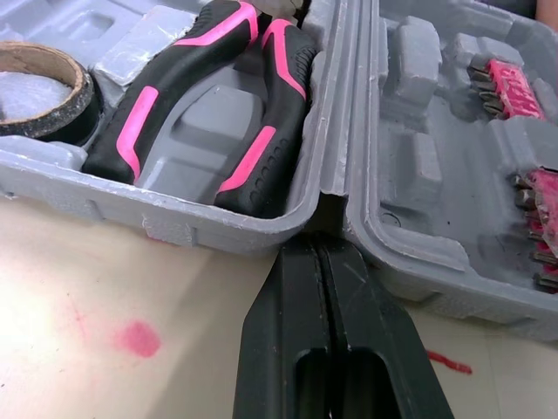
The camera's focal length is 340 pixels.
Q: At what distance from the camera does the spot at pixel (230, 251) appear?
Options: 0.062 metres | 0.028 metres | 0.092 metres | 0.042 metres
A: 0.092 metres
Q: Give me the depth of the spot at pixel (143, 65).
Options: 0.053 metres | 0.113 metres
A: 0.113 metres
Q: Let me check the distance from the spot at pixel (42, 152) to the spot at pixel (58, 160). (in m)
A: 0.005 metres
Q: Would you say the spot at pixel (324, 58) or the spot at pixel (58, 160) is farther from the camera?
Options: the spot at pixel (324, 58) | the spot at pixel (58, 160)
A: the spot at pixel (324, 58)
